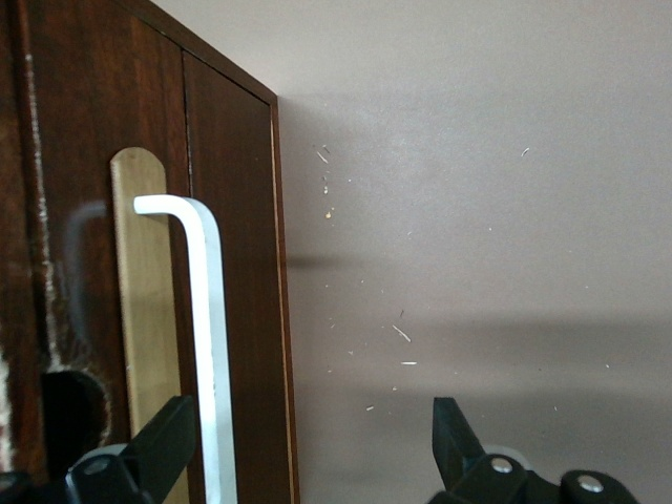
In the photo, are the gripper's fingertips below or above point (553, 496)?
above
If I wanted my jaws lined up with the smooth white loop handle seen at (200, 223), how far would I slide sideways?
left by 4.4 cm
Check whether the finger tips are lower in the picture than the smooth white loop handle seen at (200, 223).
yes
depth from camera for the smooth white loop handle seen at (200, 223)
about 15.8 cm
